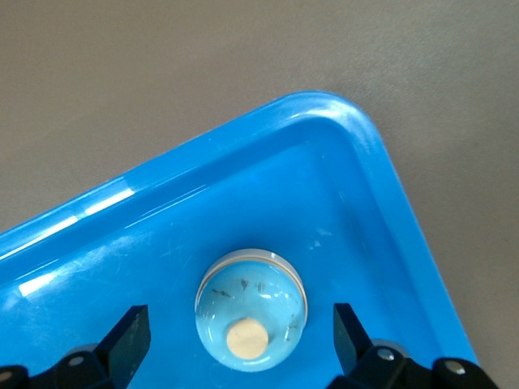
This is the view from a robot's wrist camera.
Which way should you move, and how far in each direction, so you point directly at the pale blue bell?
0.6 cm to the right and 0.6 cm up should do it.
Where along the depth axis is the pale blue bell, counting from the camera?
It's roughly 15.3 cm from the lens.
